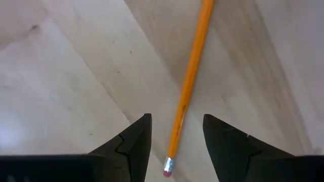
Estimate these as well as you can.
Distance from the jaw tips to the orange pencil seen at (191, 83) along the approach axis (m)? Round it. Roughly 0.02 m.
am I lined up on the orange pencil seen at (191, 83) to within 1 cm no
